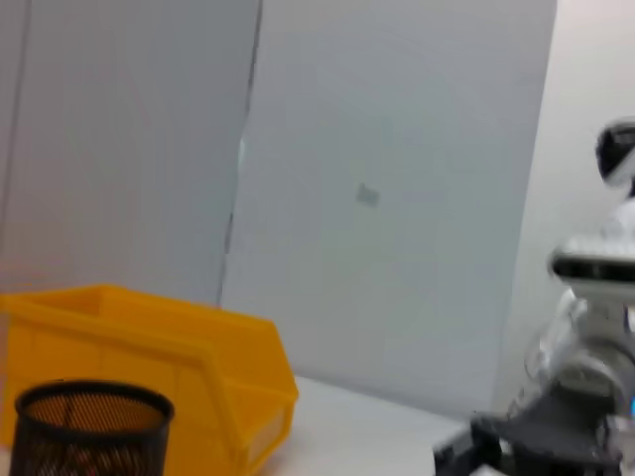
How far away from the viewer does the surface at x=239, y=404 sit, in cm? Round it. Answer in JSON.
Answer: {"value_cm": 55}
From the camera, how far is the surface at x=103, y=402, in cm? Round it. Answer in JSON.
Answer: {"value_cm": 37}
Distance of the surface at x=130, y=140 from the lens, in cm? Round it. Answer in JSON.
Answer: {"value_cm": 66}
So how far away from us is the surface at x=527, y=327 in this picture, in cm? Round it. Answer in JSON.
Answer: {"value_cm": 250}
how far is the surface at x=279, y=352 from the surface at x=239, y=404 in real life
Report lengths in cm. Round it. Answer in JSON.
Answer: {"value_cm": 6}
